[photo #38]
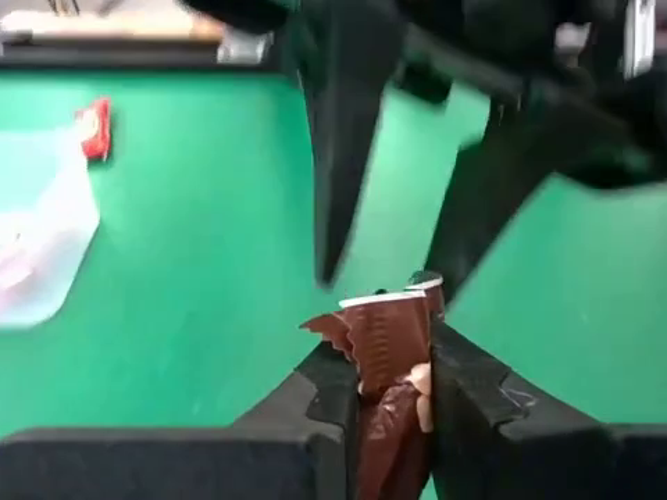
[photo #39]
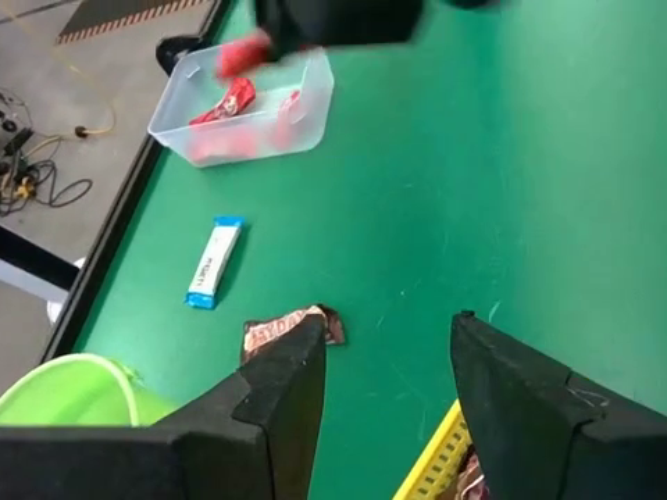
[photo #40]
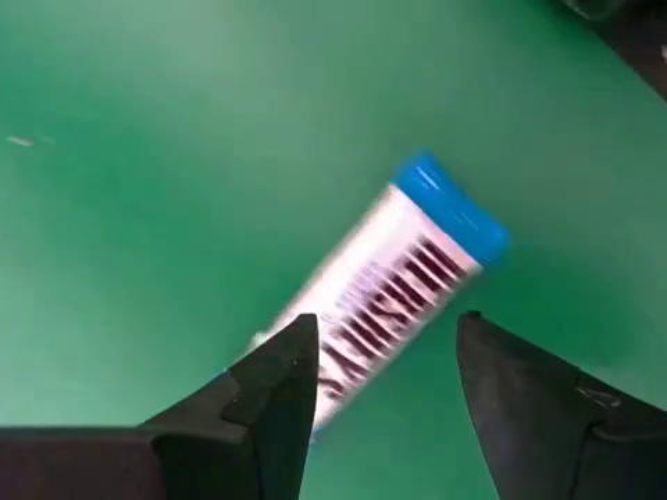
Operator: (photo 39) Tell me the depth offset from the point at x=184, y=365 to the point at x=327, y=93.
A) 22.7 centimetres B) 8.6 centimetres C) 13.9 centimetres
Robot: B)
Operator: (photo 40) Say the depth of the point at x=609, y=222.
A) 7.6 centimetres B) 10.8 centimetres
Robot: B)
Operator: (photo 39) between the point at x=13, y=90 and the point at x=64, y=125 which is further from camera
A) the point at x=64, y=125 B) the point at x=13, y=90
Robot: B)
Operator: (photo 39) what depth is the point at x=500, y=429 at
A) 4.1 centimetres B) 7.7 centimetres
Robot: B)
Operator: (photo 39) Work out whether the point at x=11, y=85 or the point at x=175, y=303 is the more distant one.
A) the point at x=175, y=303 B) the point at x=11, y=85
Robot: B)
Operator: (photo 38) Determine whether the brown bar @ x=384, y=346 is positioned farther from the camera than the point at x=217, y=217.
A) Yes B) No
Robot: B)
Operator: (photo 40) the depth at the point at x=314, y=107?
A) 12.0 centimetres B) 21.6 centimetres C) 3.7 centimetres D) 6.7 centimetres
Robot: A)
